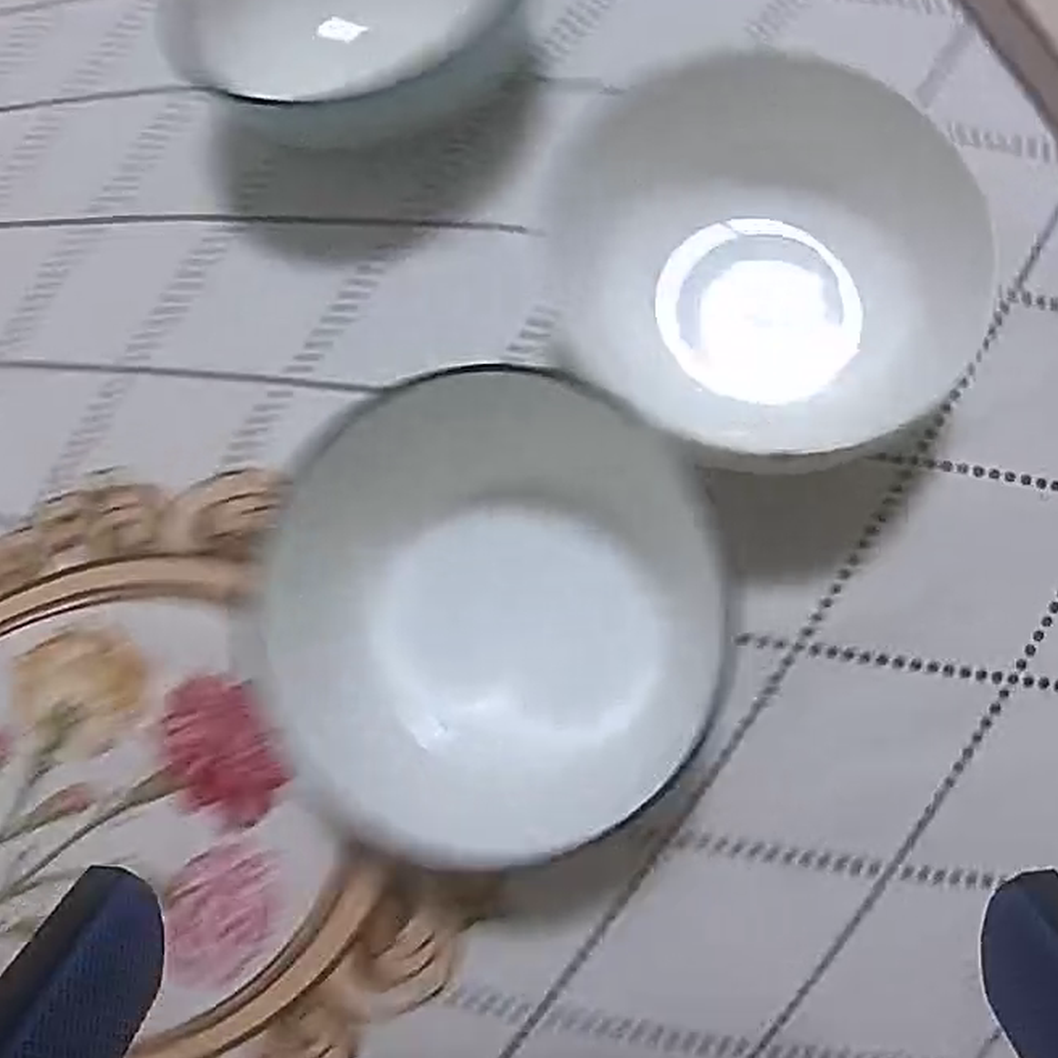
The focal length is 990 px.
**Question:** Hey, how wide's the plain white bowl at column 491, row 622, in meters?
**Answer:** About 0.113 m

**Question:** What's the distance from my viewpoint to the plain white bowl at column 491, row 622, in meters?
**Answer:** About 0.246 m

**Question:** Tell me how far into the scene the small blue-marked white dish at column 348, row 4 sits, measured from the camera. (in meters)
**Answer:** About 0.276 m

